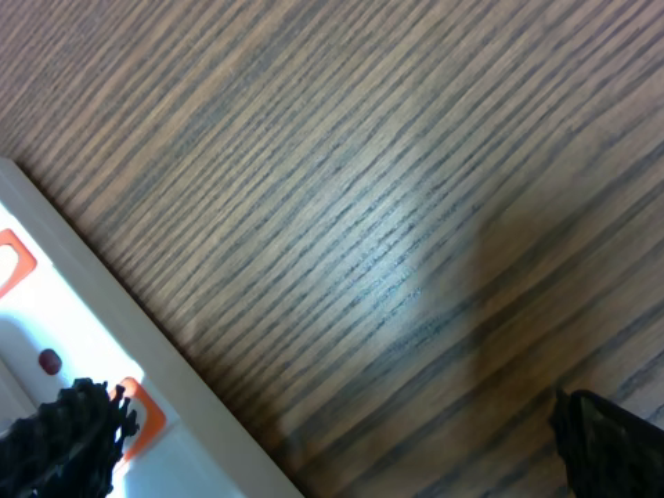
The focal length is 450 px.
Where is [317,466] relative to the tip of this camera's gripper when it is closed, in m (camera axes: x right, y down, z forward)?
(-0.007, 0.023, 0.023)

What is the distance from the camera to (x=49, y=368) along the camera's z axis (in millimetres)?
113

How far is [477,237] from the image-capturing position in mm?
109

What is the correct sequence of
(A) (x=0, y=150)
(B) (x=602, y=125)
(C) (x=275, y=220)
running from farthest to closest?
(A) (x=0, y=150)
(C) (x=275, y=220)
(B) (x=602, y=125)

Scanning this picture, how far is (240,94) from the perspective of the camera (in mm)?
128

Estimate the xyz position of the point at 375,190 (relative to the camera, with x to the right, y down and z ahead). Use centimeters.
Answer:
(1.1, -1.5, 11.6)

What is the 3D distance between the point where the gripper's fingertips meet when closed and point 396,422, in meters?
0.02

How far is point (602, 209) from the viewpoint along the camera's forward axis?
0.333ft

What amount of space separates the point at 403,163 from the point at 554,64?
4.3 centimetres

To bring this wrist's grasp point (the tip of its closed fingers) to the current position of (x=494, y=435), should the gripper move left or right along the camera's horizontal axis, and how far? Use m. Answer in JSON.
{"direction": "right", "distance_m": 0.036}

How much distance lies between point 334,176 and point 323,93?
2.3cm

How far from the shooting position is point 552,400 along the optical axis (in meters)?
0.10

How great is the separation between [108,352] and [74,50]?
0.319 feet

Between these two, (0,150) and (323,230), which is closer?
(323,230)

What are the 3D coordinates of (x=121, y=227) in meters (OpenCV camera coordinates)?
(-0.064, -0.006, 0.137)

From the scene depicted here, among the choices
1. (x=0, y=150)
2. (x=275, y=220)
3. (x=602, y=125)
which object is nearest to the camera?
(x=602, y=125)

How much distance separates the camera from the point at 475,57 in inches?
4.35

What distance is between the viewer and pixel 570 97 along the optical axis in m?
0.10

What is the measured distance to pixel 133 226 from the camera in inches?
5.35

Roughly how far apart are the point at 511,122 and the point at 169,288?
4.06 inches

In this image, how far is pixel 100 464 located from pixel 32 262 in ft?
0.20

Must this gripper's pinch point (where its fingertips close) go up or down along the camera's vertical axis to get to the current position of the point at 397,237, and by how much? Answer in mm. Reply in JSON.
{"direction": "up", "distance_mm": 37}

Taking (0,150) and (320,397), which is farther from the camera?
(0,150)

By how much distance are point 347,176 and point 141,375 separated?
72 mm

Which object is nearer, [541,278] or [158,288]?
[541,278]

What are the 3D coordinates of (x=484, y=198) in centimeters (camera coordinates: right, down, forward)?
(3.8, -1.2, 10.9)

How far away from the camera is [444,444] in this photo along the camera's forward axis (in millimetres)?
110
